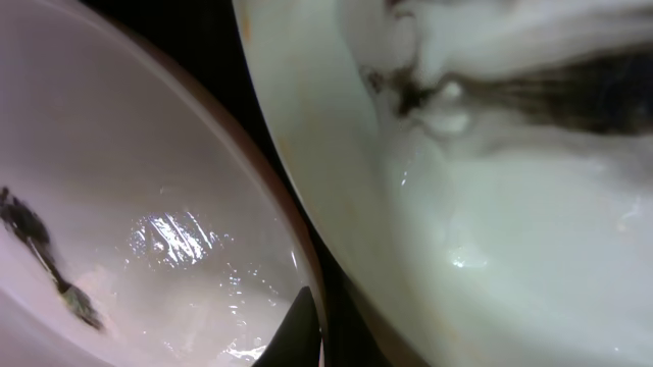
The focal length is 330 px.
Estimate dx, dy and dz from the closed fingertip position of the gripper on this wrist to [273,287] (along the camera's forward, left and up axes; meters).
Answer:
(0.005, 0.015, 0.003)

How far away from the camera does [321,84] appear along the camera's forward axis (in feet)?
0.24

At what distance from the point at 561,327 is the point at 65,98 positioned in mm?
143

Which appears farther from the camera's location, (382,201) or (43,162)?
(43,162)

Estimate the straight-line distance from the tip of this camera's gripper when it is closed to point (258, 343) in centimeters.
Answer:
3.5

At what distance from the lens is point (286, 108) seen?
0.08m

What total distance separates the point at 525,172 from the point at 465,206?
14 mm

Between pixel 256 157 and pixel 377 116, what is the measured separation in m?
0.03

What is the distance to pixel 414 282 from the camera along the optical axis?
0.279 ft

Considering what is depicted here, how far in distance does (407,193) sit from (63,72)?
0.10 m

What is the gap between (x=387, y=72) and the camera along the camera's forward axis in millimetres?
66

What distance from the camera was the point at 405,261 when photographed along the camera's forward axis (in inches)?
3.28

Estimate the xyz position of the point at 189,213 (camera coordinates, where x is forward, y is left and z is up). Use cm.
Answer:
(9.7, 4.0, -0.9)

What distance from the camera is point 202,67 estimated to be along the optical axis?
0.08m

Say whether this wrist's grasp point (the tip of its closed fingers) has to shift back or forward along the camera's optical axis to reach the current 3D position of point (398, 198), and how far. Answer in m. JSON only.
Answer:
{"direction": "back", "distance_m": 0.018}

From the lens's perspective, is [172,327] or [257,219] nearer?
[257,219]

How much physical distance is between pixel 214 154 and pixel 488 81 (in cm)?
6.5

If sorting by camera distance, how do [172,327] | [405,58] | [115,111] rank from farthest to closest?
[172,327] → [115,111] → [405,58]

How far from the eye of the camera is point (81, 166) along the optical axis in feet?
0.33

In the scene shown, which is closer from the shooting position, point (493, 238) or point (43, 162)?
point (493, 238)

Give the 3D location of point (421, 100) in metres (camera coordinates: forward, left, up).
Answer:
(0.066, -0.020, 0.016)

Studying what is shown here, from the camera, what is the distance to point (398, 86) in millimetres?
66

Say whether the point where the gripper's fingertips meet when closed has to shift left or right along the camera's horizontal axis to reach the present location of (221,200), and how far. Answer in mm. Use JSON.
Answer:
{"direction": "left", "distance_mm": 28}

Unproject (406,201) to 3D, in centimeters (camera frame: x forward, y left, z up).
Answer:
(7.6, -1.9, -0.4)

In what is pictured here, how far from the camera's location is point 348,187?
0.261 feet

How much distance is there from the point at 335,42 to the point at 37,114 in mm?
92

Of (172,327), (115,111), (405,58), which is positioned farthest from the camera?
(172,327)
